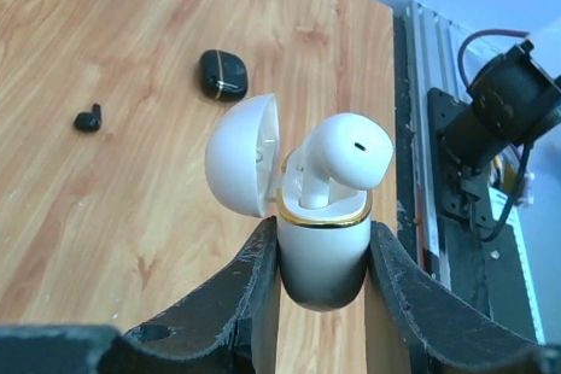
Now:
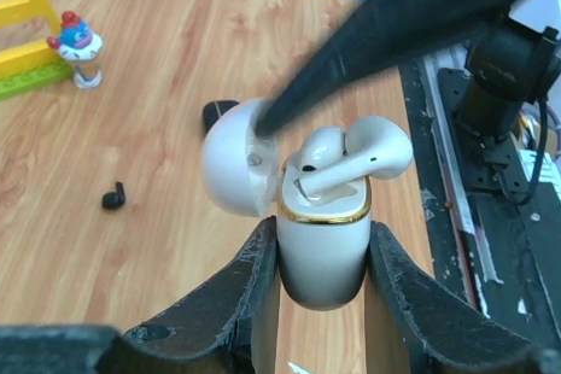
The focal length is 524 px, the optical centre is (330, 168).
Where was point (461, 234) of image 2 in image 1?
[425, 253]
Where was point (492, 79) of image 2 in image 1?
[491, 109]
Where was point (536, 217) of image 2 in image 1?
[495, 255]
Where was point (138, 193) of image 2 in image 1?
[115, 122]
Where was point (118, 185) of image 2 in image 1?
[96, 107]
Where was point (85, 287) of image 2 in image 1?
[38, 209]
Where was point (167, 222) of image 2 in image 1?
[141, 162]
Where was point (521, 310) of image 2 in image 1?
hidden
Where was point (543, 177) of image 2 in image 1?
[508, 219]
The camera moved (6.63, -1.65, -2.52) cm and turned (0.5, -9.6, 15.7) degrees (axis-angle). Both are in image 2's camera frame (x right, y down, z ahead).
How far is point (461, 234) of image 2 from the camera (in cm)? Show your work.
In image 1: (425, 253)
Lens distortion: small
With the camera's turn undone = (425, 253) rotated by (-0.5, 9.6, -15.7) degrees = (540, 219)
Parallax in x = 540 - 461 = 79 px
Pixels from centre = 540 - 330 = 210 px
Depth = (focal length * move right - pixels from centre * move ahead) / parallax = (524 * 6.63 - 210 * (-2.52)) / 79 = (3474.12 - (-529.2)) / 79 = 4003.32 / 79 = 50.7 cm
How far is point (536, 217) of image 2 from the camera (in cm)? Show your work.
In image 1: (495, 255)
Lens distortion: small
With the camera's turn undone = (495, 255) rotated by (-0.5, 9.6, -15.7) degrees = (617, 202)
Parallax in x = 617 - 536 = 81 px
Pixels from centre = 617 - 330 = 287 px
Depth = (focal length * move right - pixels from centre * move ahead) / parallax = (524 * 6.63 - 287 * (-2.52)) / 81 = (3474.12 - (-723.24)) / 81 = 4197.36 / 81 = 51.8 cm
